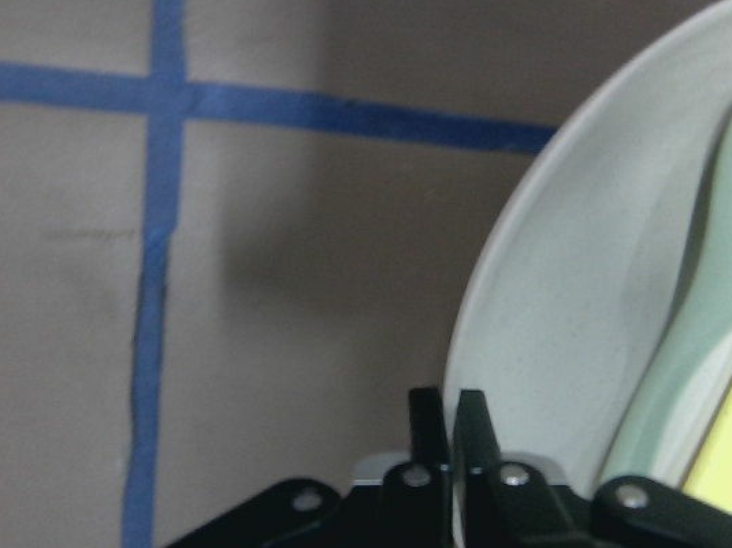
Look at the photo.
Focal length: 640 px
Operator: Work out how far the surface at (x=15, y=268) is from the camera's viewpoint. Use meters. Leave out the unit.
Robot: 0.193
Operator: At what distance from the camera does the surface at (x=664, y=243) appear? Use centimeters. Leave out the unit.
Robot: 16.5
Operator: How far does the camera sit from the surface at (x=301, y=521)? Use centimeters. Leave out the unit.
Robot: 10.2
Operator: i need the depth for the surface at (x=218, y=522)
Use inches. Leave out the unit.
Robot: 4.0
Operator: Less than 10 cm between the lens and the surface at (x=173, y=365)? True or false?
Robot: false
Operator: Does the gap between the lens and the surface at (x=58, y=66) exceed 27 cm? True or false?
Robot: false
